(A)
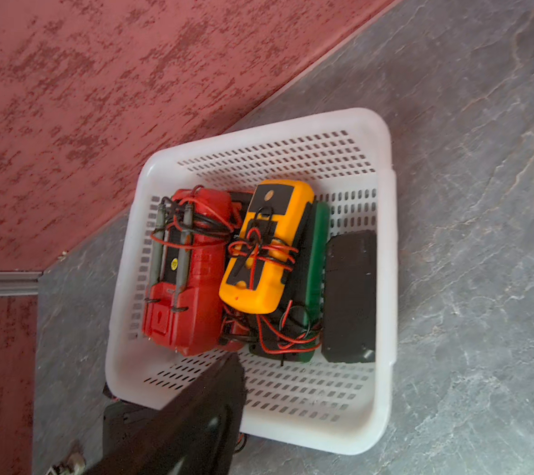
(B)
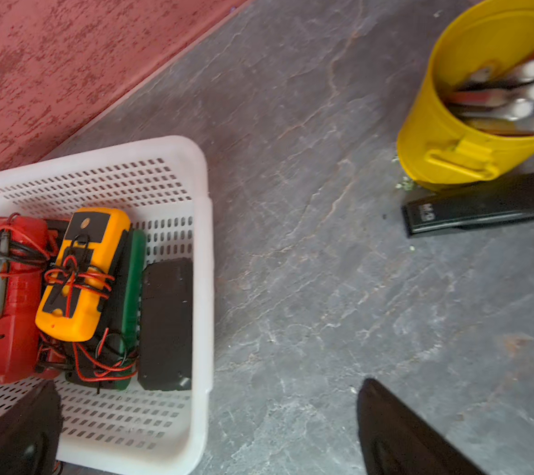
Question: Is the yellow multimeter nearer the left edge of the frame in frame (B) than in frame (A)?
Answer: yes

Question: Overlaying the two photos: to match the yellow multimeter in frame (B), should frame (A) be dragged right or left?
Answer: left

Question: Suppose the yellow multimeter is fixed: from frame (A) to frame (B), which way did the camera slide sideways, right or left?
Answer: right

